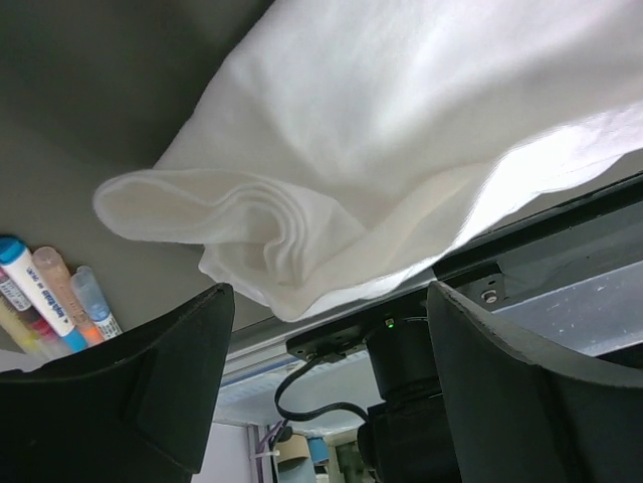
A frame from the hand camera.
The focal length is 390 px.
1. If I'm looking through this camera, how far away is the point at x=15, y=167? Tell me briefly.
15.3 cm, roughly.
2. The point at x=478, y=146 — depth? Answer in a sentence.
That's 19.3 cm.
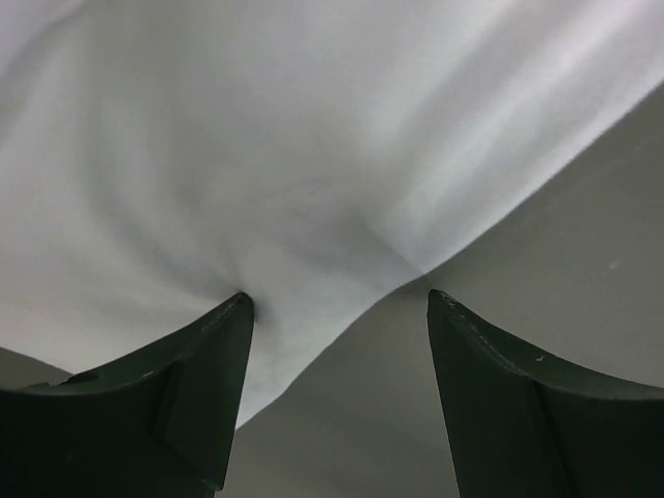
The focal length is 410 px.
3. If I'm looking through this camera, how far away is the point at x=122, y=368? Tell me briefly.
7.9 cm, roughly.
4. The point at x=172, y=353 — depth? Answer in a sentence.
That's 8.9 cm.
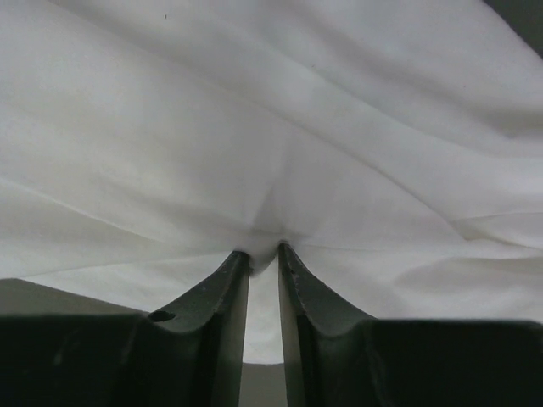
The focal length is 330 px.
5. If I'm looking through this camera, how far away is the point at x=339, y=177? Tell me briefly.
13.9 cm, roughly.
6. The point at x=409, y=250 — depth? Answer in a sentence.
That's 15.9 cm.
